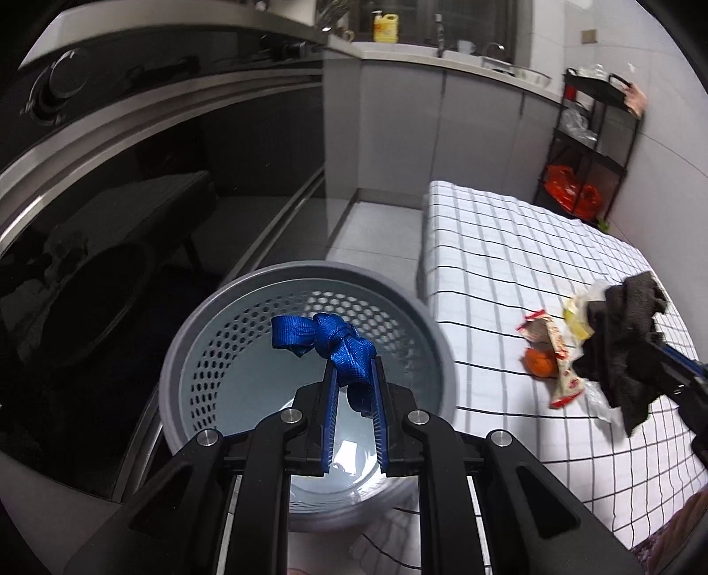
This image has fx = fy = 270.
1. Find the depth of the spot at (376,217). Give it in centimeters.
126.0 centimeters
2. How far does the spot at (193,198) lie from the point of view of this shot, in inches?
11.2 inches
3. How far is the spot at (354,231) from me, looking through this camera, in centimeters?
117.3 centimeters
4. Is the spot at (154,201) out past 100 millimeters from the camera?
yes
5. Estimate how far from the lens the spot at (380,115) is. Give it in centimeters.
101.7 centimeters
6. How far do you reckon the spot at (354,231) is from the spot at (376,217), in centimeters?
16.2 centimeters
